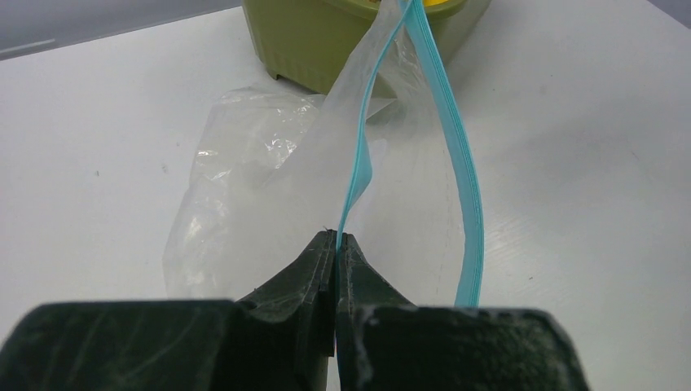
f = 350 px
### Checking: how far is point (545, 273) from my camera right now? [centimeters] Round it.
36 centimetres.

### Checking: how far is point (122, 26) from my camera right now? [centimeters] Round it.
54 centimetres.

### Checking: how far is point (635, 236) from my camera right now? [centimeters] Round it.
38 centimetres.

### Checking: how far is point (386, 100) from my camera right now? [centimeters] Round it.
45 centimetres.

### Checking: how far is point (643, 315) from my camera right now? [centimeters] Round it.
34 centimetres.

